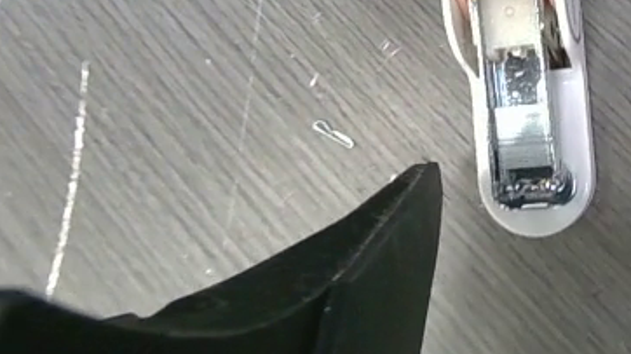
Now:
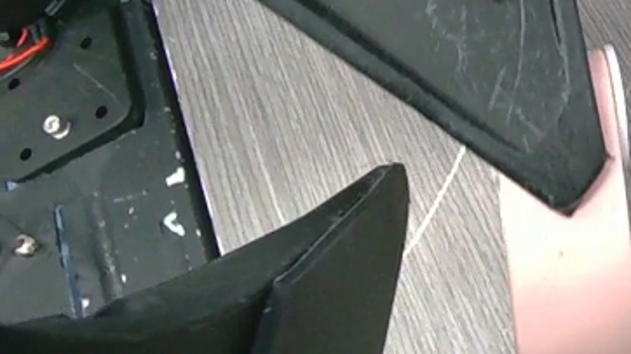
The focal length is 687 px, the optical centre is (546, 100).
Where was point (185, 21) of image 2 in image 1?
out of view
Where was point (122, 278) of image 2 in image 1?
out of view
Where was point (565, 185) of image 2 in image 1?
moved
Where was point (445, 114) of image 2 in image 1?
moved
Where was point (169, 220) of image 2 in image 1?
out of view
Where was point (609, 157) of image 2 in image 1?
moved
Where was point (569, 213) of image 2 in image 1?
moved
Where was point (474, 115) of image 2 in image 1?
moved
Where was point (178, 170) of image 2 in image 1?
out of view
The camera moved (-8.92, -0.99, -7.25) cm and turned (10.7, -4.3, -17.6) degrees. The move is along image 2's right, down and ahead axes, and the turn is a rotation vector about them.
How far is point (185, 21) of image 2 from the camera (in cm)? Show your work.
In image 1: out of view, so can't triangulate
Estimated depth ≈ 32.6 cm
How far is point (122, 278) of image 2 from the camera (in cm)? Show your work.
In image 1: out of view, so can't triangulate
Estimated depth ≈ 28.6 cm
